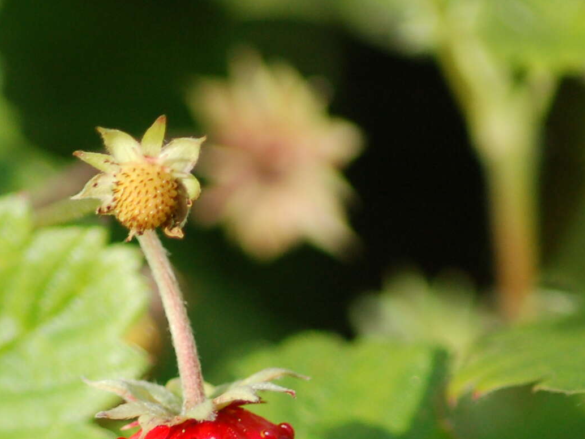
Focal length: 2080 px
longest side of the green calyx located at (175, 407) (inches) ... 0.5
